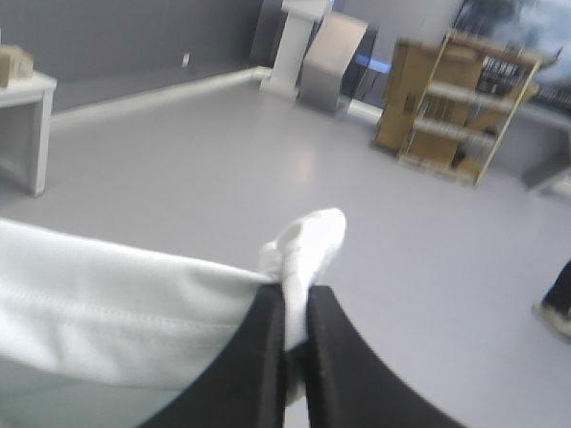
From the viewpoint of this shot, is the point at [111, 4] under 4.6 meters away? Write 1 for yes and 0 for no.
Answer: 1
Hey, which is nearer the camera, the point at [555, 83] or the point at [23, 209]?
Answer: The point at [23, 209].
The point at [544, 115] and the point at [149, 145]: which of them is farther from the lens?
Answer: The point at [544, 115].
